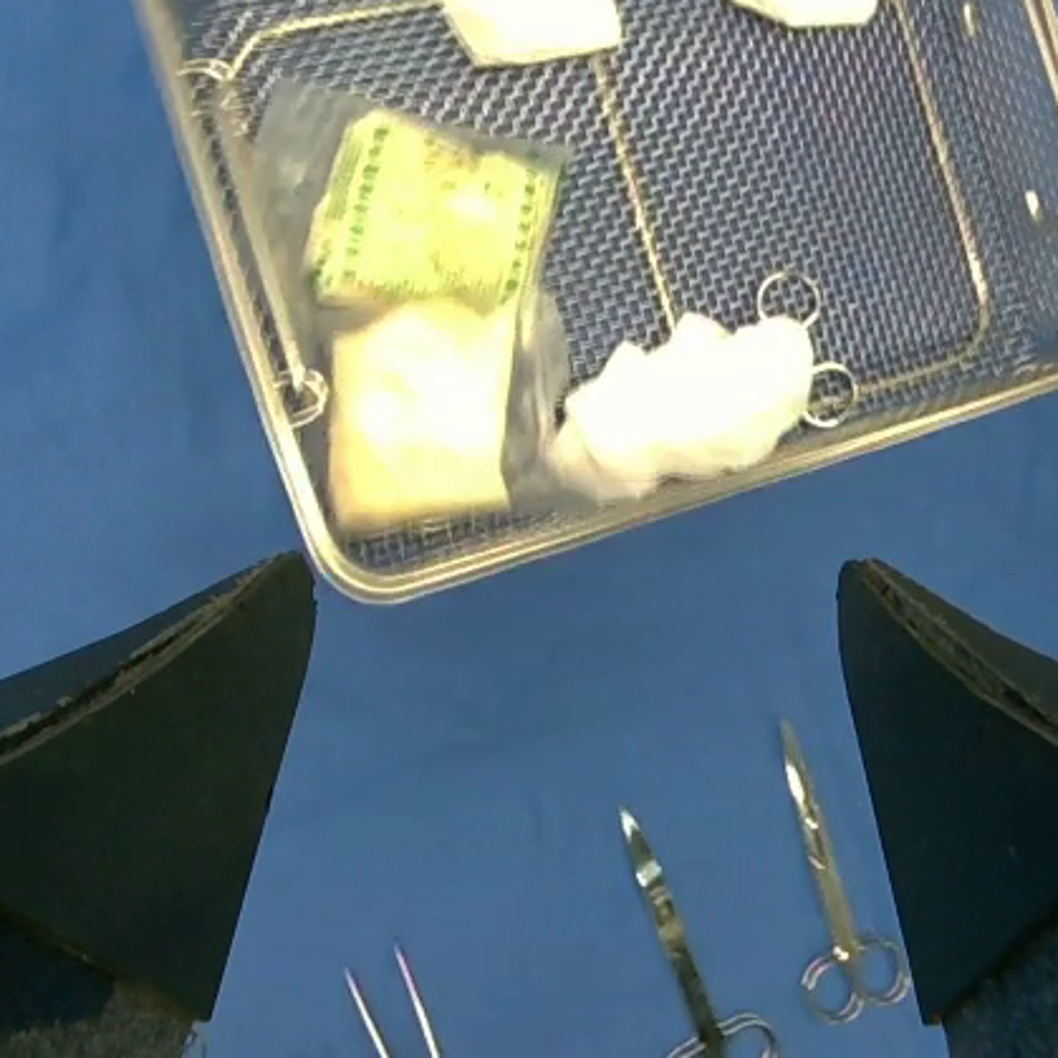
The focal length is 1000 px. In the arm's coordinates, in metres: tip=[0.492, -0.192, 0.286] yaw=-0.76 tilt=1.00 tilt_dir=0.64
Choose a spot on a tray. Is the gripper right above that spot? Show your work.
Tray: pixel (905, 160)
Going straight down, the gripper lands at: (449, 564)
Gap right in the image ≈ 0.210 m
Gap up in the image ≈ 0.188 m
Image right, in the arm's axes = (cos(yaw), sin(yaw)) = (cos(-0.76), sin(-0.76)) = (0.725, -0.689)
Image up, in the arm's axes = (-sin(yaw), cos(yaw)) = (0.689, 0.725)
Move = gap right · image right + gap up · image up = 0.210 · (0.725, -0.689) + 0.188 · (0.689, 0.725) = (0.282, -0.008) m
Goal = tip + move = (0.492, -0.192) + (0.282, -0.008) = (0.774, -0.200) m
Length of the move = √(0.282² + (-0.008)²) = 0.282 m
Lined up (within 0.02 m)? 0.282 ≥ 0.02, so no
